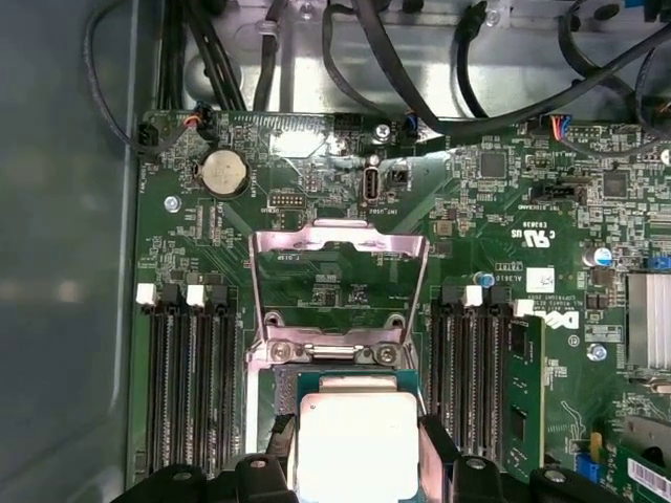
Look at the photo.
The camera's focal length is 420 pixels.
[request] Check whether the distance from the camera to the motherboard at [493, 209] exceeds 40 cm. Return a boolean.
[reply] False
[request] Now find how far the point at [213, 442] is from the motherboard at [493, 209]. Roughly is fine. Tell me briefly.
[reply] 17 cm or so.
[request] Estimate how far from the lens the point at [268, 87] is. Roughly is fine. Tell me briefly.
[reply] Around 21 cm.
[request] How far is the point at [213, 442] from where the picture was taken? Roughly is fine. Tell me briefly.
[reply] About 18 cm from the camera.
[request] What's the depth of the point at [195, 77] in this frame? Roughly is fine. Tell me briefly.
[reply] 21 cm or so.
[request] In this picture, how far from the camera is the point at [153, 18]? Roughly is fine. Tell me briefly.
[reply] Depth: 20 cm.
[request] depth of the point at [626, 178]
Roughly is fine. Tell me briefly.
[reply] Around 19 cm.
